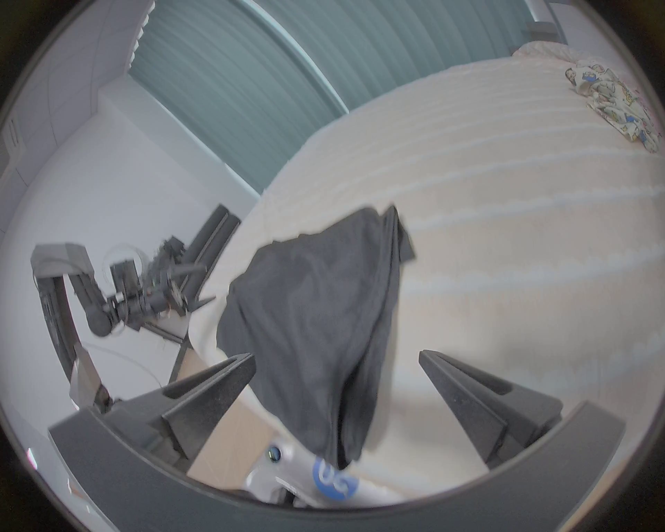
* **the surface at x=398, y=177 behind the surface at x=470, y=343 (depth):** 15.5 centimeters
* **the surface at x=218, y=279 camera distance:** 54.3 centimeters
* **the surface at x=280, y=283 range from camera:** 24.4 centimeters
